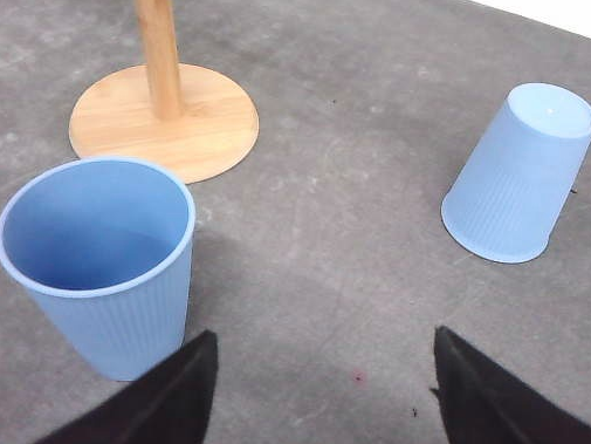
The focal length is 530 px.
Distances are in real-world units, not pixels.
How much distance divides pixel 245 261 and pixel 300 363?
0.274 ft

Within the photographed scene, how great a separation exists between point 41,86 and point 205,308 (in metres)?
0.276

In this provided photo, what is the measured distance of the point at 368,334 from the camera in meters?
0.335

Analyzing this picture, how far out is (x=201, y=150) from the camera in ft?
1.392

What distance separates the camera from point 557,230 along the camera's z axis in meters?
0.405

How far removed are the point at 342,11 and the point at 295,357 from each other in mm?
438

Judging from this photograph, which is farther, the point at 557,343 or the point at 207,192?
the point at 207,192

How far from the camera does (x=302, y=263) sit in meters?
0.368

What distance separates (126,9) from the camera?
0.575 metres

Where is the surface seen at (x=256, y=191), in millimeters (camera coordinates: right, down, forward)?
(-30, -24, 411)

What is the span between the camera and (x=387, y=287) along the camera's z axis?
0.359 meters

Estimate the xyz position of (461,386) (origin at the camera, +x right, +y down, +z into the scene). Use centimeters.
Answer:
(3.3, 3.2, 10.3)

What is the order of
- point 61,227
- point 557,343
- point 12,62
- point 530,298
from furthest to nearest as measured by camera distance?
point 12,62
point 530,298
point 557,343
point 61,227

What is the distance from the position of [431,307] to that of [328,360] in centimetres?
8.2

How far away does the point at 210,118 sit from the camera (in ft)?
1.469

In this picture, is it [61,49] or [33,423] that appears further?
[61,49]

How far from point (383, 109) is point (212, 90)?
15.7 centimetres

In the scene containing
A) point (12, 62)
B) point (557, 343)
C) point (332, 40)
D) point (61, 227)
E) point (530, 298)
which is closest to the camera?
point (61, 227)

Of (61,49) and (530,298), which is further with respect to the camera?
(61,49)

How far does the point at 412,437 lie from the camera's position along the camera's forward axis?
0.294 m

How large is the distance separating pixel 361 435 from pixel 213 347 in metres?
0.202

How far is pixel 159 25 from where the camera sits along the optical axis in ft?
1.231

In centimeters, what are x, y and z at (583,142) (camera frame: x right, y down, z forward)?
(17.4, -4.8, 31.2)
